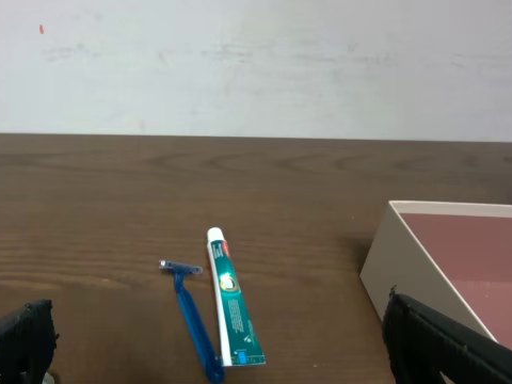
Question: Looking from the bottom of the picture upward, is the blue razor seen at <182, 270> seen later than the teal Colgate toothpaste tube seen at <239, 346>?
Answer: Yes.

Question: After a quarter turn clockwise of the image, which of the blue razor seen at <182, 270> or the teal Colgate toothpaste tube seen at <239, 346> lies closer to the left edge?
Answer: The teal Colgate toothpaste tube.

